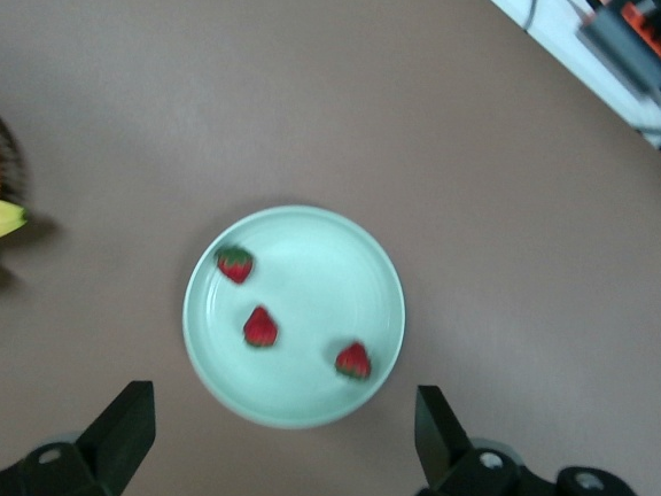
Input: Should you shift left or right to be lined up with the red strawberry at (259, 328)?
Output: left
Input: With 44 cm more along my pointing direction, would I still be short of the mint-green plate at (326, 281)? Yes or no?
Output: no
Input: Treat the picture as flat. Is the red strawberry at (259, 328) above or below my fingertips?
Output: above
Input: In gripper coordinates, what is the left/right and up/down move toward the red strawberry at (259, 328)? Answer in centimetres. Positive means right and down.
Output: -3.7, 3.5
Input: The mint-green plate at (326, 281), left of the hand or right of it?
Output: right
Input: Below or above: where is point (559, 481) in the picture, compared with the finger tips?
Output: below
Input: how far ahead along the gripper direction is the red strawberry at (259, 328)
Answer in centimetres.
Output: 22.7
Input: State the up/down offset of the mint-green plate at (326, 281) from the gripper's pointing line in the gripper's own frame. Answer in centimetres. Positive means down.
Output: -0.2
